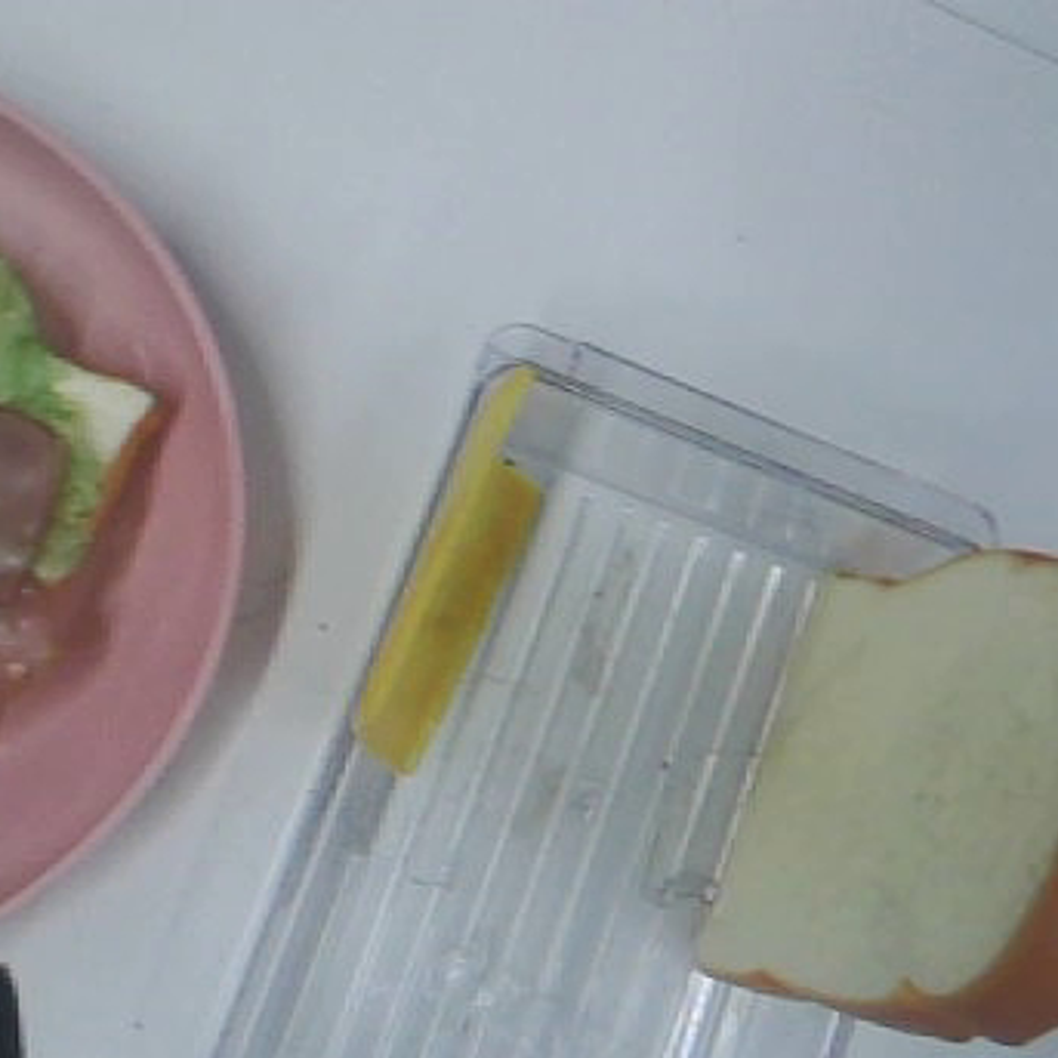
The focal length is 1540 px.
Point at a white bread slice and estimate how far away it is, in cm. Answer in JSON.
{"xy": [967, 772], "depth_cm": 30.0}
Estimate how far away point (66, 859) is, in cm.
33.5
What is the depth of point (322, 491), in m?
0.38
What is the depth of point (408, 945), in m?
0.38
